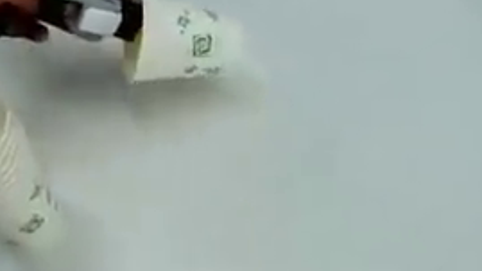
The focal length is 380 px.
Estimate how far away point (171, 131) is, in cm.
32.6
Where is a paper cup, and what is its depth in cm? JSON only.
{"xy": [187, 42], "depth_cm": 28.6}
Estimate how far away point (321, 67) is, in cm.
36.1
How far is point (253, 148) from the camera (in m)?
0.31
